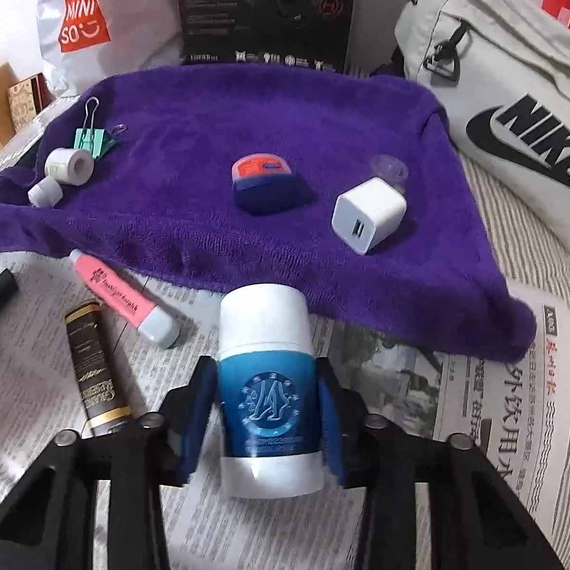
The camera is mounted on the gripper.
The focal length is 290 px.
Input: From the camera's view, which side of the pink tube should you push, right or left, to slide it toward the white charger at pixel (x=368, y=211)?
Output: Left.
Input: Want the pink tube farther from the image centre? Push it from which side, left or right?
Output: Right.
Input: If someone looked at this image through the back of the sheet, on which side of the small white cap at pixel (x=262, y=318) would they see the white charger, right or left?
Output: Left.
